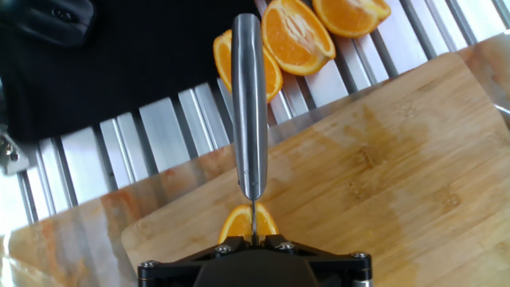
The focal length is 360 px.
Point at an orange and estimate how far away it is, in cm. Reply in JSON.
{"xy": [296, 38], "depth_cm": 31.6}
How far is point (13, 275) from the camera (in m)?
0.330
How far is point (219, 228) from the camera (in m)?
0.307
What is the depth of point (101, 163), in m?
0.341
